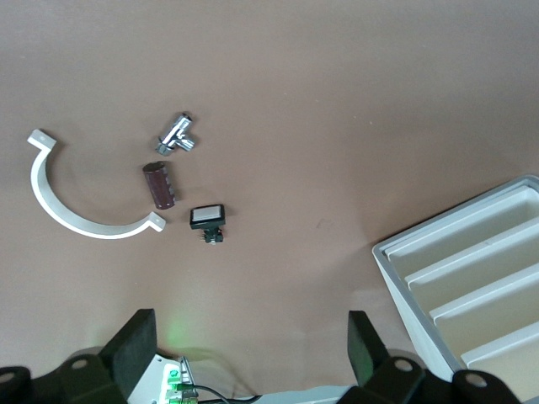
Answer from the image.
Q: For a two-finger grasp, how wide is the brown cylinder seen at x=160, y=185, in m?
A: 0.029
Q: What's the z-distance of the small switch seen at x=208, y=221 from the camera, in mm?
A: 467
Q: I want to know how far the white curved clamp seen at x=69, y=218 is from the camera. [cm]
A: 45.8
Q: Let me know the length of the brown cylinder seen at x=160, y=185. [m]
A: 0.066
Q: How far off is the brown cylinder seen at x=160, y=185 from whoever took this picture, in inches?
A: 17.1
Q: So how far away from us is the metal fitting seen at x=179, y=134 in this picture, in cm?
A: 40.7
